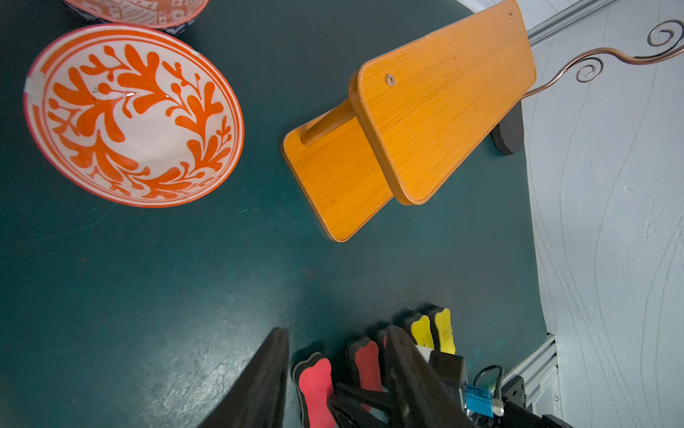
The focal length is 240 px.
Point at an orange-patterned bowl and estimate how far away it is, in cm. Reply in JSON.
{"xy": [134, 113], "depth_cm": 18.8}
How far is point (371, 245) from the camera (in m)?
0.319
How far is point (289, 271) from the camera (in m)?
0.260
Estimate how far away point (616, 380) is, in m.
0.528
